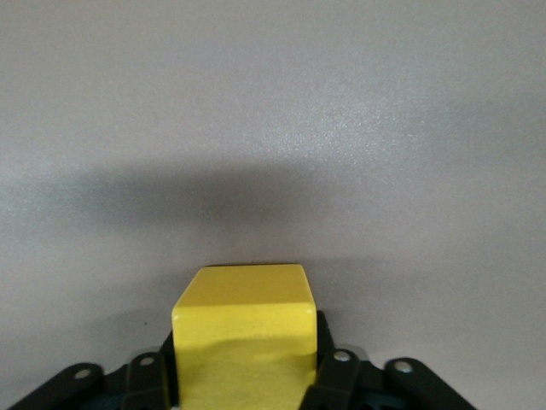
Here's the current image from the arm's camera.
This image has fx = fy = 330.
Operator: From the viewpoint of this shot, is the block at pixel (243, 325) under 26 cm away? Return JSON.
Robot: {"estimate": true}
